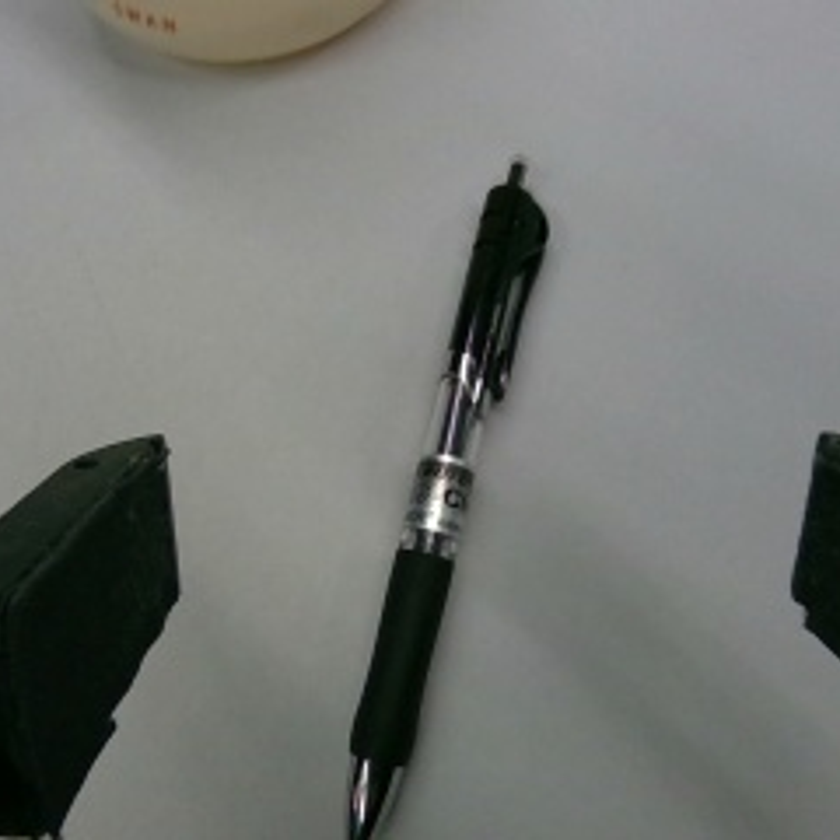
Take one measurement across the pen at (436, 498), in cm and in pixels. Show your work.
True size ≈ 1.1 cm
Edges: (414, 493), (468, 507)
Apparent size = √((468 - 414)² + (507 - 493)²) = 56 px
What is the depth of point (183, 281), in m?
0.18
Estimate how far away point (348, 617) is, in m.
0.15
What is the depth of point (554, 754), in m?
0.14
